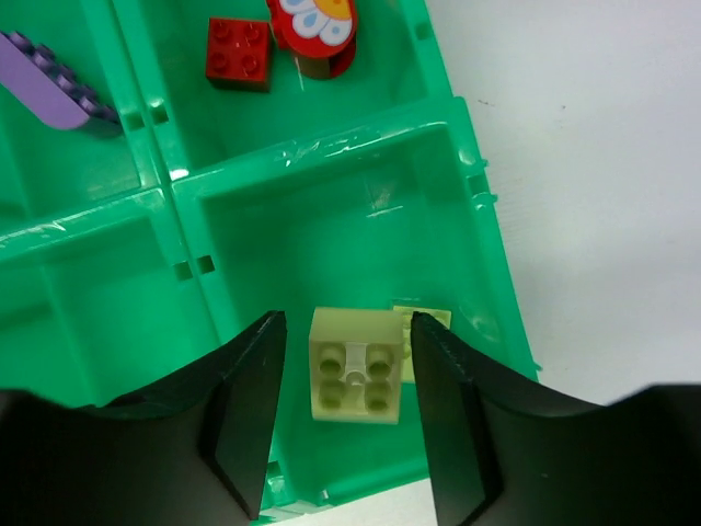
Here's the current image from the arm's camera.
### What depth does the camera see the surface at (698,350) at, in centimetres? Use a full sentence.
The surface at (698,350) sits 25.5cm from the camera.

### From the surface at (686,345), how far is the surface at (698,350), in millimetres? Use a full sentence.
The estimated distance from the surface at (698,350) to the surface at (686,345) is 8mm.

